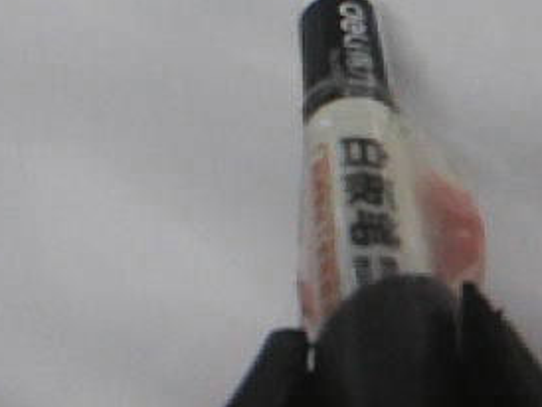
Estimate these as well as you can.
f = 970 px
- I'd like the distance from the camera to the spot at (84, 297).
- 297 mm
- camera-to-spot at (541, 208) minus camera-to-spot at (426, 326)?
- 88 mm
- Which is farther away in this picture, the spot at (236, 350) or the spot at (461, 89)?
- the spot at (236, 350)
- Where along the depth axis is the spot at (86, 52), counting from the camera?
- 258 mm
